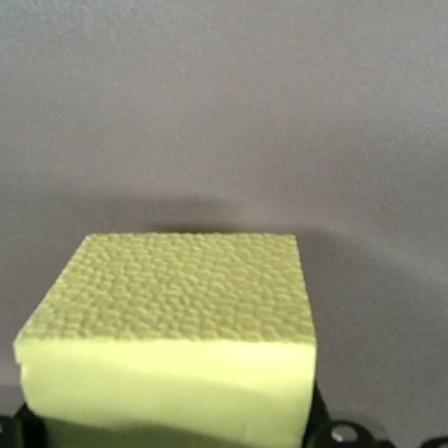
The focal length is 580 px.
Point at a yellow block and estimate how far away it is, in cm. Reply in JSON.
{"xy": [167, 348], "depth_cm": 11.5}
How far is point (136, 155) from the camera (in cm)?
20.2
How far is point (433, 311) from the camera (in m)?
0.205
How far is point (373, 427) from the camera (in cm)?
21.5
